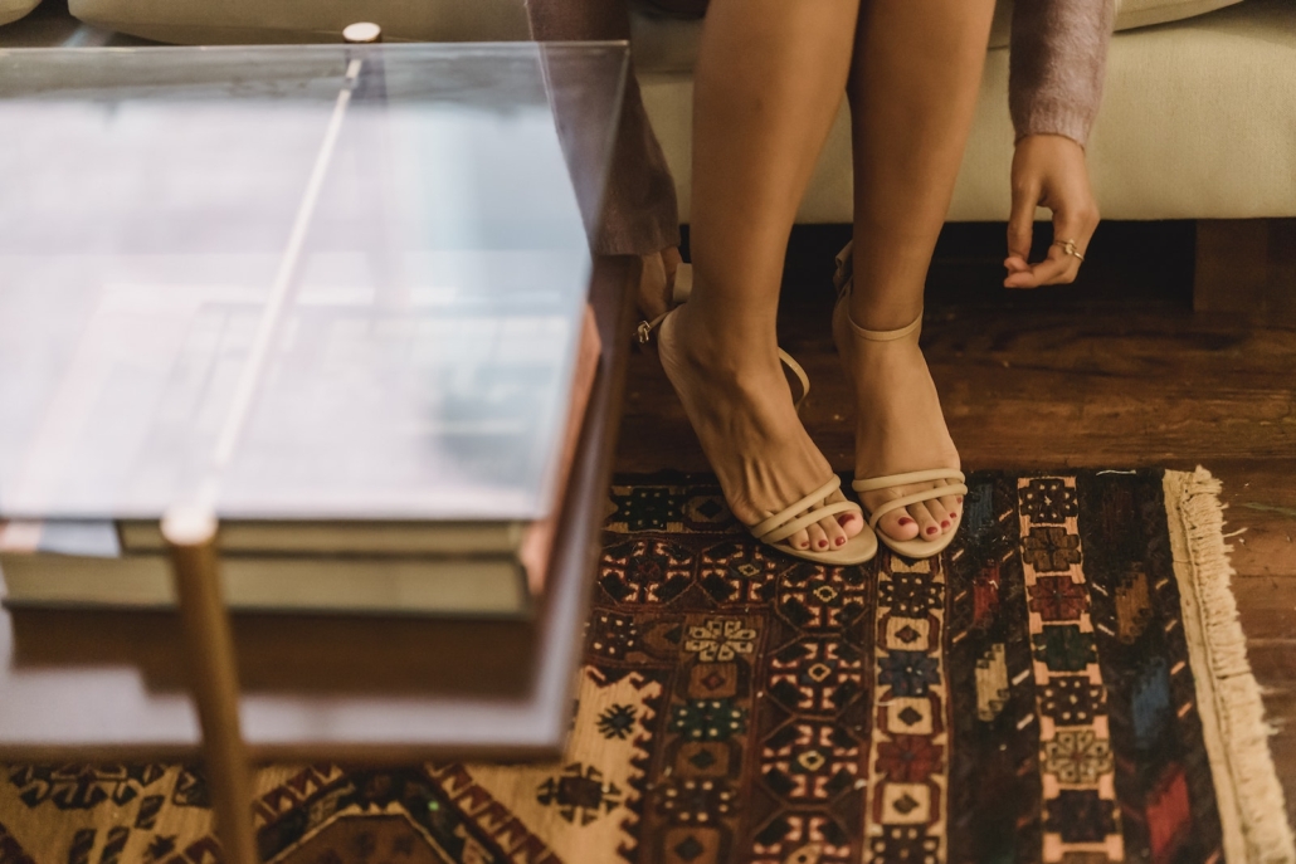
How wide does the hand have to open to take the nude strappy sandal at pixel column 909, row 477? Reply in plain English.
The physical width of the nude strappy sandal at pixel column 909, row 477 comes out to 0.08 m.
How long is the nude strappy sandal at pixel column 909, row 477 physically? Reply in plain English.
Lengthwise, the nude strappy sandal at pixel column 909, row 477 comes in at around 0.24 m.
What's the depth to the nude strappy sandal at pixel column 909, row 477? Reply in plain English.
The nude strappy sandal at pixel column 909, row 477 appears at a camera distance of 1.42 m.
